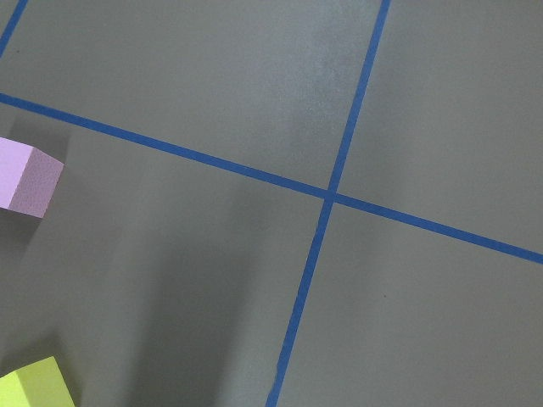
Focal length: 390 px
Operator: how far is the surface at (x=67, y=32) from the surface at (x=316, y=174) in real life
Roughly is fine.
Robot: 32cm
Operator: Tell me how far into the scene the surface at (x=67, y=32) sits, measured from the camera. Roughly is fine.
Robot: 44cm
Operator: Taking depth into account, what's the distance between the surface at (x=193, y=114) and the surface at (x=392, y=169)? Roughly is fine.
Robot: 22cm
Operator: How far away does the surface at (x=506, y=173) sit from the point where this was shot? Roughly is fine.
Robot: 43cm
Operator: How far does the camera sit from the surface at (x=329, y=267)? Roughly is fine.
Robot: 40cm
